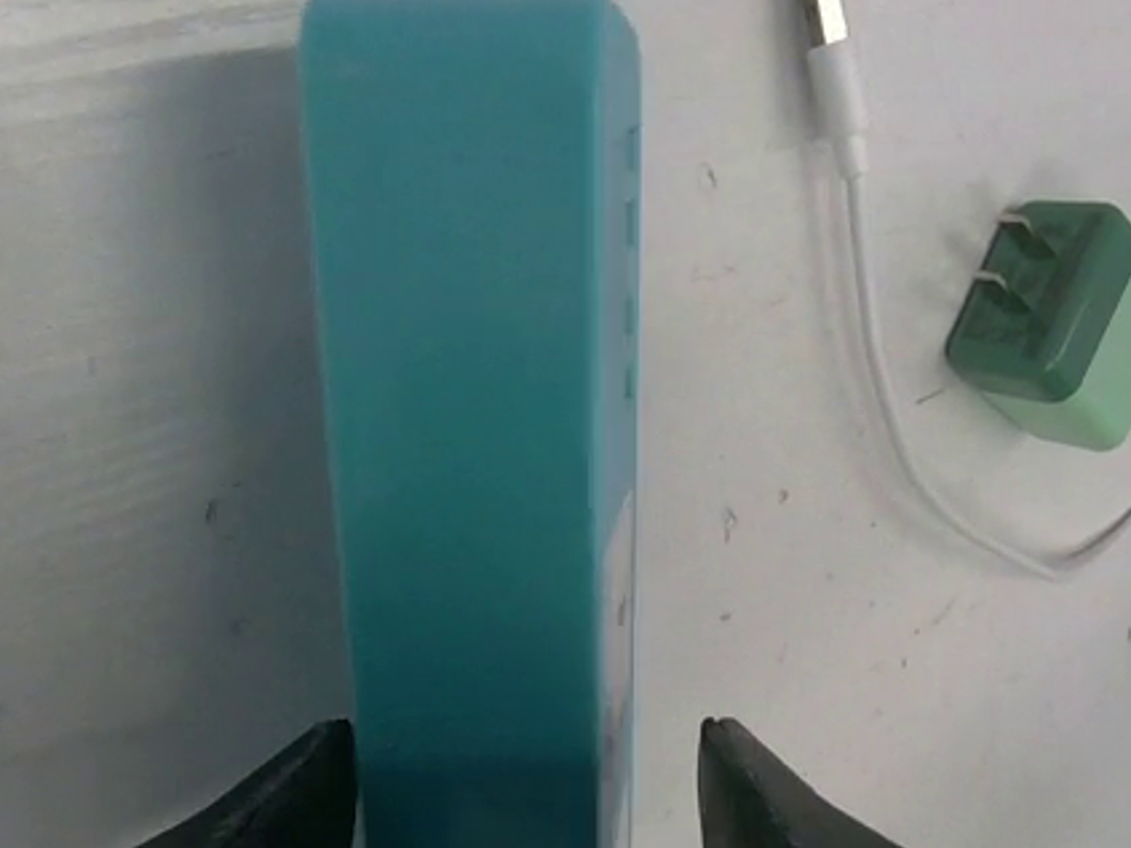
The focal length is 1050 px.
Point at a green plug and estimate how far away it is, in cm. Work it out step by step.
Location: (1070, 311)
Edge pixels: (1021, 427), (1117, 209)
Size in the image = sqrt((1117 - 1021)^2 + (427 - 209)^2) = 238 px
Actual size: about 5.0 cm
Depth = focal length * actual size / size in the image = 1050 * 5.0 / 238 = 22.1 cm
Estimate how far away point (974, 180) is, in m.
0.221
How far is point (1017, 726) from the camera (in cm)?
29.8
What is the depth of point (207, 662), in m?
0.153
